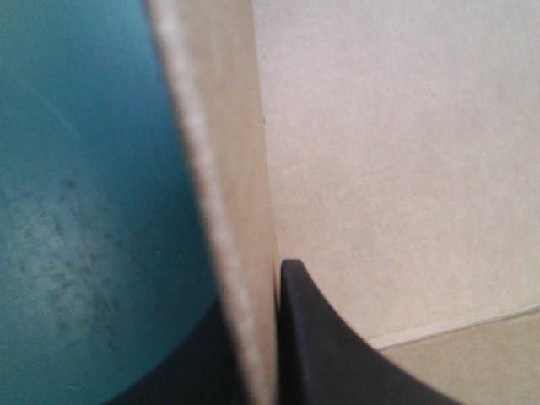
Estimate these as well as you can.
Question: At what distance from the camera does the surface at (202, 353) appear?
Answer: 7.3 centimeters

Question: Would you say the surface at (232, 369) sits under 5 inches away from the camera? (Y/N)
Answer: Y

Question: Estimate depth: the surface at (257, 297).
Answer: 9.5 centimeters

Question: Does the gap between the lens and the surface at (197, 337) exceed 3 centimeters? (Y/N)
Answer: Y

